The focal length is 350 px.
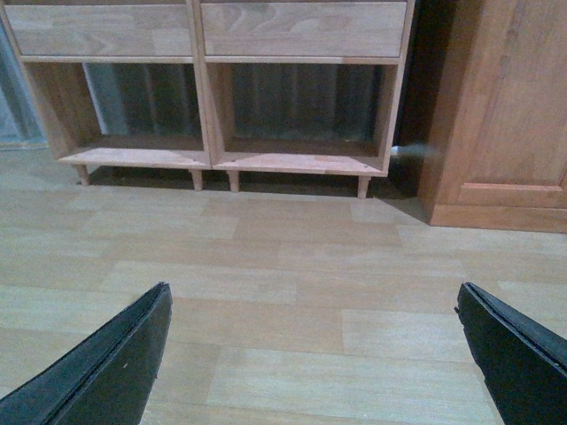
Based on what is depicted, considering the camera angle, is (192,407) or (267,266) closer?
(192,407)

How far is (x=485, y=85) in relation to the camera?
34.62 inches

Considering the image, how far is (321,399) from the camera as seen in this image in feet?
2.048

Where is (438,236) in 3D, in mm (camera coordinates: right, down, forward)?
(449, 58, 1018)

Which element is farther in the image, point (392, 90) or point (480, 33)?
point (392, 90)

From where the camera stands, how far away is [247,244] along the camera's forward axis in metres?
0.989

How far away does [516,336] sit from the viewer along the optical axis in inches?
3.07

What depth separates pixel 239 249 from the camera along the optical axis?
0.975 meters

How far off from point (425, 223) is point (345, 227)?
260 mm

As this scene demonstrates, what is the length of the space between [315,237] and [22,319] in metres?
0.729

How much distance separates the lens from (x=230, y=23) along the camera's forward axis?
3.219 feet

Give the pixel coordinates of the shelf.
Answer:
(306, 163)

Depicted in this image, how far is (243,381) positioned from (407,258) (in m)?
0.534

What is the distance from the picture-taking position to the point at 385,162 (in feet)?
3.792

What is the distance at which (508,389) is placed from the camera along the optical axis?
8.1 centimetres

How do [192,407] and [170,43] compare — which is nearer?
[192,407]

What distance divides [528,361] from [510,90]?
1.019 m

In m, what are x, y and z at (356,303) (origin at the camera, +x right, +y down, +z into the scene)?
(0.169, 0.201, 0.819)
